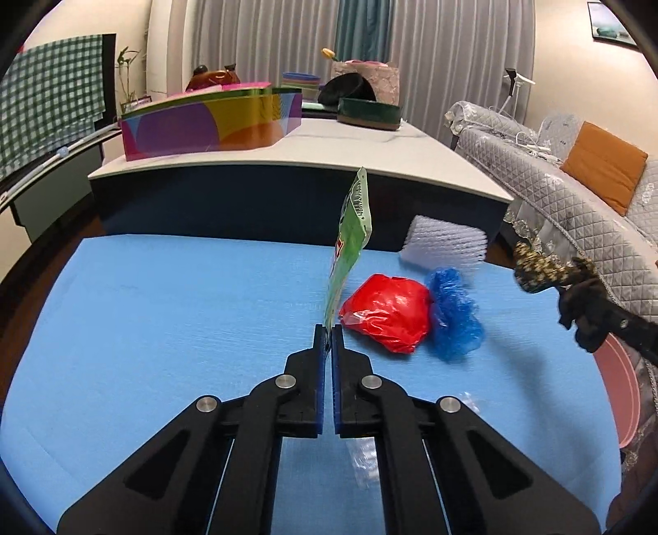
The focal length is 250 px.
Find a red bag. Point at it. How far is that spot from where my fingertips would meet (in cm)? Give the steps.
Where the fingertips would meet: at (329, 334), depth ≈ 13.1 cm
Red bag: at (389, 309), depth ≈ 19.6 cm
Ahead = object depth - fingertip depth = 19.6 - 13.1 = 6.5 cm
Right of the fingertips ≈ 4.8 cm
Down from the fingertips ≈ -0.2 cm
Total distance = sqrt(ahead^2 + right^2 + down^2) = sqrt(6.5^2 + 4.8^2 + (-0.2)^2) = 8.1 cm
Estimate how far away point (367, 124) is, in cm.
46.0
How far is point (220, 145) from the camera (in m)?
0.255
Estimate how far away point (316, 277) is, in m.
0.253
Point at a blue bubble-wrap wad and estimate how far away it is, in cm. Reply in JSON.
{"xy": [457, 333], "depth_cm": 17.4}
